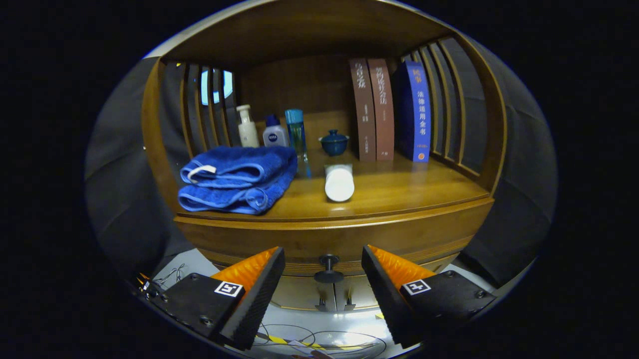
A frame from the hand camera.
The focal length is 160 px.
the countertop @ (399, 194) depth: 20.2 centimetres
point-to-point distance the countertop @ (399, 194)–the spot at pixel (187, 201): 31.9 centimetres
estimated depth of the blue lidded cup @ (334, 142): 36.0 centimetres
